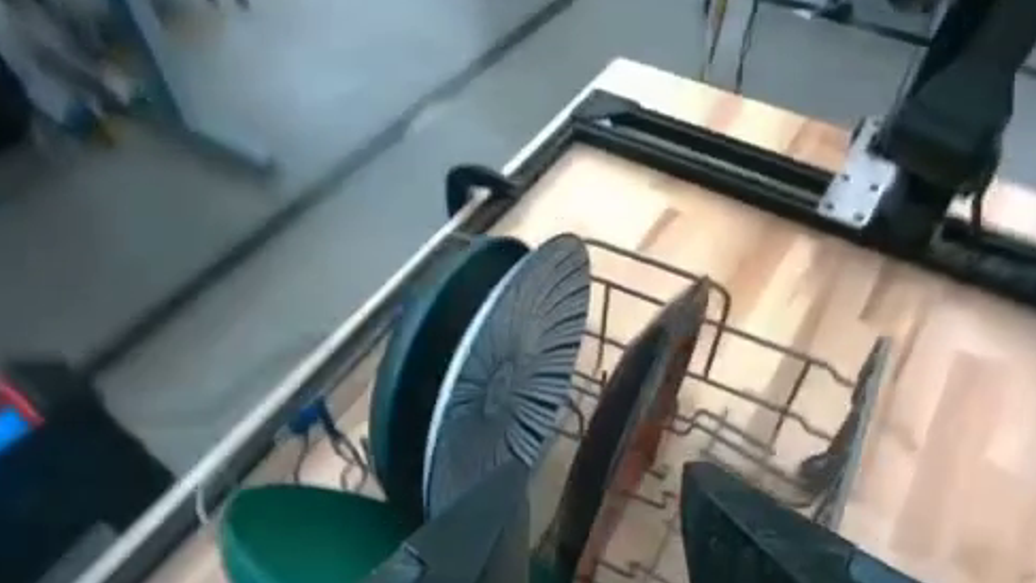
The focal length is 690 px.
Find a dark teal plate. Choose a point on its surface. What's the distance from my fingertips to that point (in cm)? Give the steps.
Where the fingertips would meet: at (608, 489), depth ~ 11.0 cm
Dark teal plate: at (445, 305), depth ~ 37.7 cm
Ahead = object depth - fingertip depth = 37.7 - 11.0 = 26.7 cm
Right of the fingertips ~ -6.4 cm
Down from the fingertips ~ -5.4 cm
Distance = sqrt(ahead**2 + right**2 + down**2) = sqrt(26.7**2 + (-6.4)**2 + (-5.4)**2) = 28.0 cm
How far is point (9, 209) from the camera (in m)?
1.982
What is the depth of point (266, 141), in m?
2.152
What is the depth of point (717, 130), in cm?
79.5
